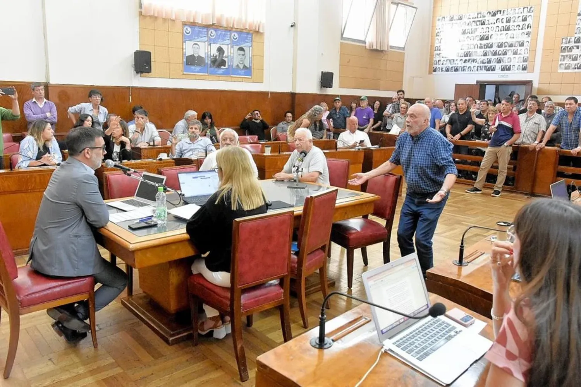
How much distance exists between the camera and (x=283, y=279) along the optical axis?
2.70 metres

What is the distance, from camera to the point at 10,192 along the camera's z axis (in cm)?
399

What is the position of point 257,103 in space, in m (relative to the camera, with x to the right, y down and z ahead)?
(-0.66, -1.81, 9.38)

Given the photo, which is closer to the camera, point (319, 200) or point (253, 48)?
point (319, 200)

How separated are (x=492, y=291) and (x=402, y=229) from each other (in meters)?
1.61

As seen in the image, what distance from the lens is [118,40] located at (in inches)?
290

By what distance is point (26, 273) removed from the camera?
104 inches

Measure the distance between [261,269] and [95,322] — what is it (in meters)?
1.10

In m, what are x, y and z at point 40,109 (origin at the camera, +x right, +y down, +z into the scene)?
(-3.45, -1.16, 6.44)

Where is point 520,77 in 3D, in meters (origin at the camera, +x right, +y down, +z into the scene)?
(5.07, -2.55, 10.30)

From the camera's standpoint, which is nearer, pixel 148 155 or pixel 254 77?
pixel 148 155

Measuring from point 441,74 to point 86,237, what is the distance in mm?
10970

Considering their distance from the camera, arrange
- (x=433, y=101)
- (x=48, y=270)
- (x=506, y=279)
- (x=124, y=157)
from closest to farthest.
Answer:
(x=506, y=279) < (x=48, y=270) < (x=124, y=157) < (x=433, y=101)

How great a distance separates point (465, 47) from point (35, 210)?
1020cm

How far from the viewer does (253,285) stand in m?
2.54

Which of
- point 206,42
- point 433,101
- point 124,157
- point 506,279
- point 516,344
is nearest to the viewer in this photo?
point 516,344

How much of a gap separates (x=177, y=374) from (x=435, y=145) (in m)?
2.23

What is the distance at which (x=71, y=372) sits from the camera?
98.5 inches

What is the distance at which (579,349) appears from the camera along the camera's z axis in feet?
3.23

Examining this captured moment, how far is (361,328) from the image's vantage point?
1.59 metres

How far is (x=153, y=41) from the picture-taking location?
7758mm

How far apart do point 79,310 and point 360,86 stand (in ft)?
31.0

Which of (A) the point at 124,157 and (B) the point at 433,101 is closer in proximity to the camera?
(A) the point at 124,157
